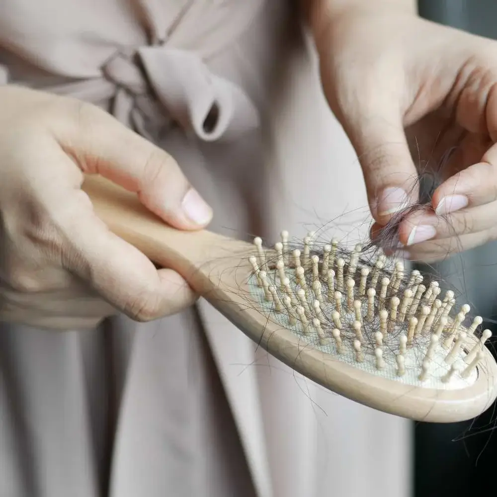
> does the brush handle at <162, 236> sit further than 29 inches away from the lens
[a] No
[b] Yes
a
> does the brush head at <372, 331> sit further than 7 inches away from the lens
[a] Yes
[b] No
a
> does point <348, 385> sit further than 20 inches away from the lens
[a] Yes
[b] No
b
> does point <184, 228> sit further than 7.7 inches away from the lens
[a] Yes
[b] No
a
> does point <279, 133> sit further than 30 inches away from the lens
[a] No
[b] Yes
a
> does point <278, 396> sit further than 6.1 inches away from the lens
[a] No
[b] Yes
b
